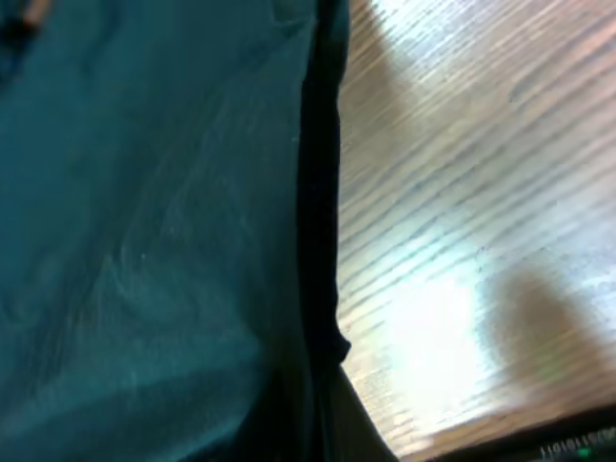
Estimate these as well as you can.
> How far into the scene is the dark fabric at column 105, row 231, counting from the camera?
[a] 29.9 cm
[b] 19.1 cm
a
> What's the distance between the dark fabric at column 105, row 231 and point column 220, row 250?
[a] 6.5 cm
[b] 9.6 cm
b
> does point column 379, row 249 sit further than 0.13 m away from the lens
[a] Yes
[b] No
a
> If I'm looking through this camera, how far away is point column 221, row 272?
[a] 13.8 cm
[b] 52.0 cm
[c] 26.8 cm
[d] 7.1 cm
c
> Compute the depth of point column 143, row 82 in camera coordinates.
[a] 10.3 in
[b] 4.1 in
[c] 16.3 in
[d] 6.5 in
a
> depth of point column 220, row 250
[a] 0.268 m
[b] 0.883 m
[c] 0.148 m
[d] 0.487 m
a
